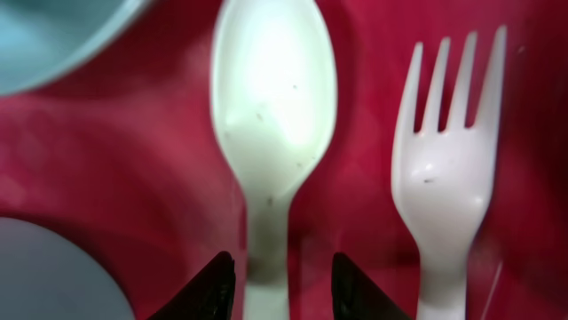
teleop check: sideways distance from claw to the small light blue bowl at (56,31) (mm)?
63 millimetres left
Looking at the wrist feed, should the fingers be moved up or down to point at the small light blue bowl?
up
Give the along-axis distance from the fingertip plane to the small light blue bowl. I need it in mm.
approximately 15 millimetres
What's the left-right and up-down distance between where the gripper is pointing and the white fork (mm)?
43 millimetres right; 39 millimetres up
